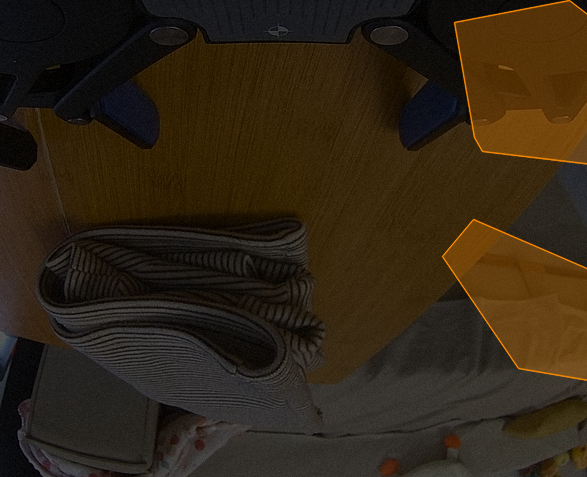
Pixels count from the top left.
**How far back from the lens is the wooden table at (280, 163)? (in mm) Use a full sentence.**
The wooden table at (280, 163) has a depth from the camera of 175 millimeters.

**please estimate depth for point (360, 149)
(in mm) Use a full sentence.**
In this image, the depth of point (360, 149) is roughly 168 millimeters.

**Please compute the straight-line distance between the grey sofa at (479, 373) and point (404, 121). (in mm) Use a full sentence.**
The grey sofa at (479, 373) and point (404, 121) sit about 876 millimeters from each other.

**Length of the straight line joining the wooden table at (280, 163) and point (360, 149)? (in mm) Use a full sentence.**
Measured in 3D, the distance from the wooden table at (280, 163) to point (360, 149) is 38 millimeters.

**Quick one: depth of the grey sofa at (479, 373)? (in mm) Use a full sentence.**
The camera is separated from the grey sofa at (479, 373) by 808 millimeters.

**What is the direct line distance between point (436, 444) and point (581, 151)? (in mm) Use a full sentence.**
The actual distance between point (436, 444) and point (581, 151) is close to 1254 millimeters.

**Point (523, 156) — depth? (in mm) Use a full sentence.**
The camera sees point (523, 156) at a depth of 169 millimeters.

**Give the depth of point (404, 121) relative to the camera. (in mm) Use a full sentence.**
As far as I can tell, point (404, 121) is 142 millimeters from the camera.

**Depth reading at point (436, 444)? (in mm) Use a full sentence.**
The photo places point (436, 444) at a depth of 1255 millimeters.

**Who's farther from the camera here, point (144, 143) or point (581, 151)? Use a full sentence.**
Between point (144, 143) and point (581, 151), the more distant from the lens is point (581, 151).

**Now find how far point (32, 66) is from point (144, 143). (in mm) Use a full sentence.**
A string stretched from point (144, 143) to point (32, 66) would measure 78 millimeters.

